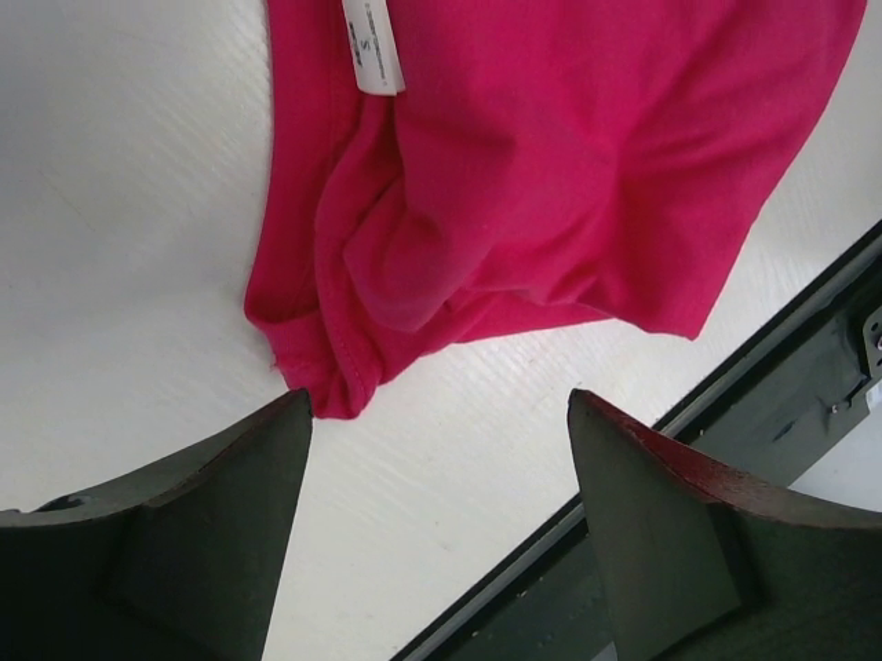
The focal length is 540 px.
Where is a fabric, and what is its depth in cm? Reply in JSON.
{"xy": [576, 159], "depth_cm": 16.7}
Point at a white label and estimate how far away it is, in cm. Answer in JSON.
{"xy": [375, 54], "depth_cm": 14.1}
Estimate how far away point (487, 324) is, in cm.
21.6
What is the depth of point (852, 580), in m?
0.05
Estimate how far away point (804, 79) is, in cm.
17.9
